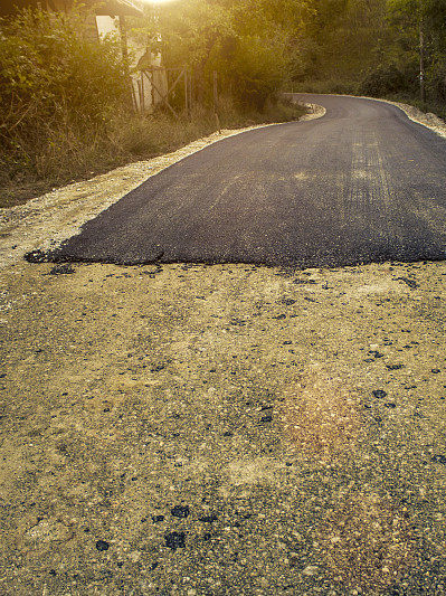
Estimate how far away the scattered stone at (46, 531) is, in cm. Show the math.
Edges: (26, 534), (72, 531)
Actual span ≈ 18.2 cm
Span in the image = √((72 − 26)² + (534 − 531)²) = 46 px
Focal length ≈ 510 px
Distance = focal length × actual span ÷ span in the image = 510 × 18.2 ÷ 46 = 201.8 cm
